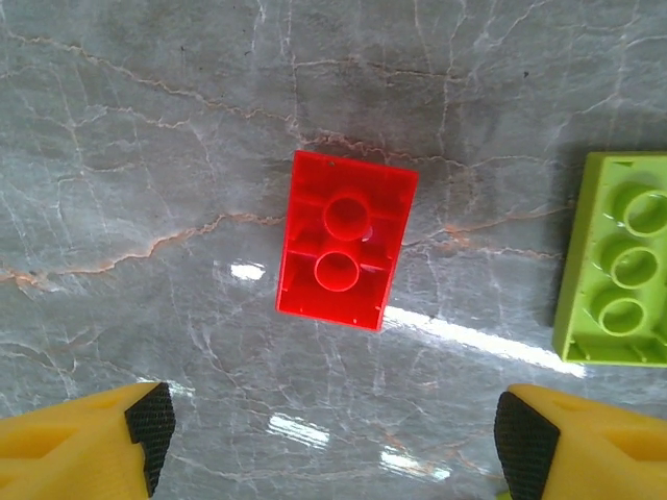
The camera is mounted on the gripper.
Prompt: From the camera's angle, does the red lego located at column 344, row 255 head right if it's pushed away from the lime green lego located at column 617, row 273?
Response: no

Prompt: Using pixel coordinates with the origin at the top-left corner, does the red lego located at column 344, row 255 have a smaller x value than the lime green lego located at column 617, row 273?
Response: yes

